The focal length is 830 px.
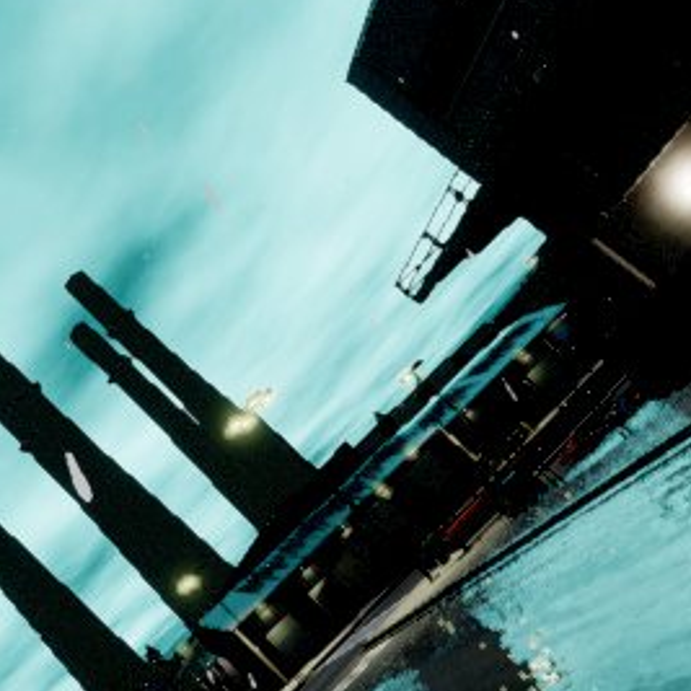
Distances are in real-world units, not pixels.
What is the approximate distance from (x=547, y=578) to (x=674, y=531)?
469cm

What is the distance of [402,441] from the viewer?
71457 millimetres

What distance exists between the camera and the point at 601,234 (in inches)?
1209

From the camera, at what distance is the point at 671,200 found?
2860 centimetres

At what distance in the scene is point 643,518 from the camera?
48.5ft

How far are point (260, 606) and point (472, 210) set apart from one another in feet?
142

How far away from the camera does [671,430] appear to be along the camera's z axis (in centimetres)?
1803

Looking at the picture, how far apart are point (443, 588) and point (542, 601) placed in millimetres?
11906

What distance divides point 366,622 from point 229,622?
45.2ft

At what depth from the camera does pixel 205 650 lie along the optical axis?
6579cm

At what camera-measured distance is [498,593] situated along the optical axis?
65.0ft

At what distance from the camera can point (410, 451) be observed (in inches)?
2667

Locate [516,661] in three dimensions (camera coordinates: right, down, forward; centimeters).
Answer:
(263, 500, 1314)

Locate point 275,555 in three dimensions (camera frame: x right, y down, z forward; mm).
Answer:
(-5526, 16859, 64851)

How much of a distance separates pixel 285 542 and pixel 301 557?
559 cm

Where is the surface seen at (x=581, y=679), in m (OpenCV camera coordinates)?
(2.74, 4.00, 10.06)

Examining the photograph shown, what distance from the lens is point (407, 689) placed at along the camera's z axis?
18.5 meters
